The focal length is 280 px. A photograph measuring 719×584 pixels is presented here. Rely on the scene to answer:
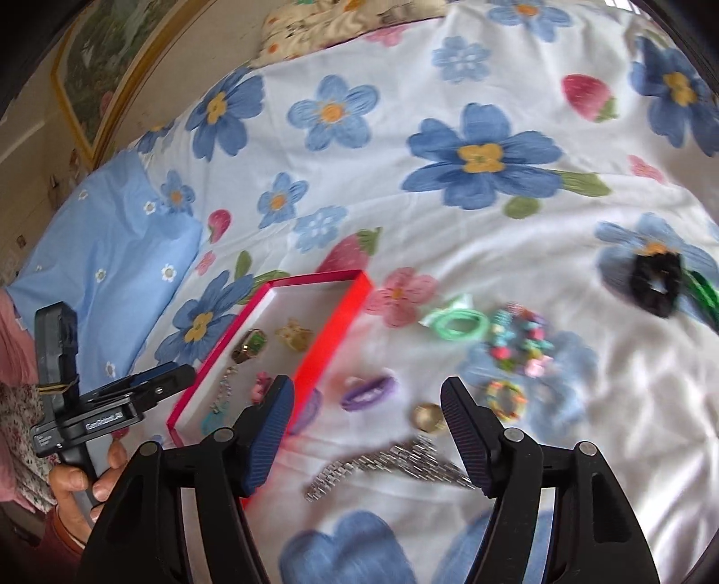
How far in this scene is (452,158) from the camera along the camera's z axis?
41.7 centimetres

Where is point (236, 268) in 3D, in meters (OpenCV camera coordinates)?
(-0.276, -0.084, 0.549)

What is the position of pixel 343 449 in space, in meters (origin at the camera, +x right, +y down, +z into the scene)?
(-0.016, 0.111, 0.197)

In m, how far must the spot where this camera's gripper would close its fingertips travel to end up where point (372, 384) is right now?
0.095

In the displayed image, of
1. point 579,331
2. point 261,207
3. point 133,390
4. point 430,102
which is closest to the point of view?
point 133,390

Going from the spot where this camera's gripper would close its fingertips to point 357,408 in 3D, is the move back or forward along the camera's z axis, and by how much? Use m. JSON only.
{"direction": "forward", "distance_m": 0.085}

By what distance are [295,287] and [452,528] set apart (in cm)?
36.6

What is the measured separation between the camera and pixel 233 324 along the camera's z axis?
0.395m

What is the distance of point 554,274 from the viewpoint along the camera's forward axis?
0.210 meters

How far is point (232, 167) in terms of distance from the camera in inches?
21.83

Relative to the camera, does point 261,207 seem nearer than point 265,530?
No

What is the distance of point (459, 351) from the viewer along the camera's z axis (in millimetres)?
217

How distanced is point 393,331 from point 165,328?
22.75 inches

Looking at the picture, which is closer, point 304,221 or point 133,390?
point 133,390

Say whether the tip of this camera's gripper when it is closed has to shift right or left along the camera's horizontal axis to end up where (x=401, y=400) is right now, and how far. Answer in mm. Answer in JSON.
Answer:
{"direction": "right", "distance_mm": 28}

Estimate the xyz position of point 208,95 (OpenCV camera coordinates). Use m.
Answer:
(-0.391, -0.533, 0.452)

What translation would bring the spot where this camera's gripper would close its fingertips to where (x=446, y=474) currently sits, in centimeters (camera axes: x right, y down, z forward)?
(5.3, 7.3, 2.4)

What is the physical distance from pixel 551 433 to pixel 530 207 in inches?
10.61

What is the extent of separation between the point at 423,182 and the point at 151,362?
669 mm

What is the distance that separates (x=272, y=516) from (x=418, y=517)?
118 millimetres

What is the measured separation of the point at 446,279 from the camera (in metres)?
0.276

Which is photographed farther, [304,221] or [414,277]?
[304,221]

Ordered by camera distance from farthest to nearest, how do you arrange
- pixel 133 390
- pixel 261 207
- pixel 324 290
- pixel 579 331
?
pixel 261 207
pixel 324 290
pixel 579 331
pixel 133 390

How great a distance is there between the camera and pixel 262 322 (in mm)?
403

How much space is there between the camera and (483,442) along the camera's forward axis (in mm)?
71

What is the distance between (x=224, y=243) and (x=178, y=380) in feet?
1.824

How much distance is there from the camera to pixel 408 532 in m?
0.128
